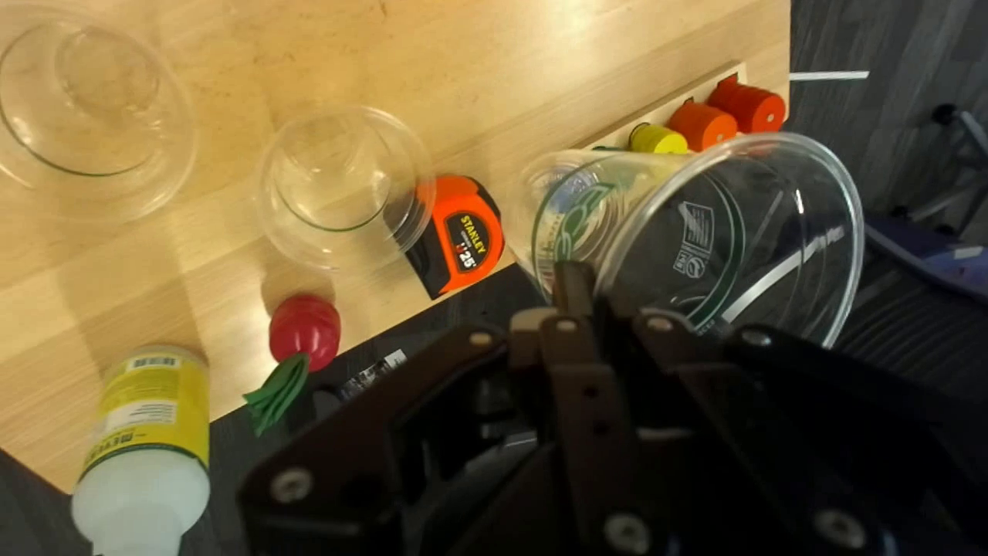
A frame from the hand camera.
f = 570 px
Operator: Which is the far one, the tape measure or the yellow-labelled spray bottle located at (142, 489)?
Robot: The tape measure
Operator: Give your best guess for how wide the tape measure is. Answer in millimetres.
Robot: 59 mm
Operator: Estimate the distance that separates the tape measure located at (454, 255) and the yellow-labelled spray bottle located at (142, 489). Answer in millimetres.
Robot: 234 mm
